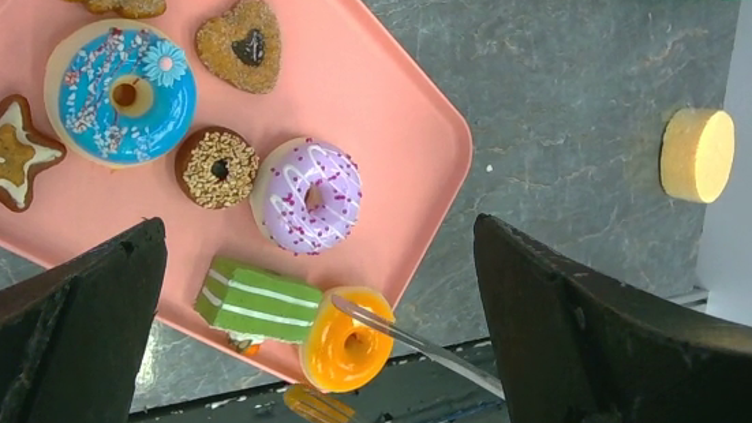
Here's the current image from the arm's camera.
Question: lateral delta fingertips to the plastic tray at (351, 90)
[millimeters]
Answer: 20 millimeters to the right.

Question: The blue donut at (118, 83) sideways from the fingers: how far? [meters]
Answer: 0.095 meters to the left.

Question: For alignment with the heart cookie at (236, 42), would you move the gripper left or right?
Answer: Left.

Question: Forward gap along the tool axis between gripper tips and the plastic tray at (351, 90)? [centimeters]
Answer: 18.0 centimeters.

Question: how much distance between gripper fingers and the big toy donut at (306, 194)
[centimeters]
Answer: 17.6 centimeters.

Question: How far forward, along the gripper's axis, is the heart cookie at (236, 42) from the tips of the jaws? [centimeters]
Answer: 15.5 centimeters.

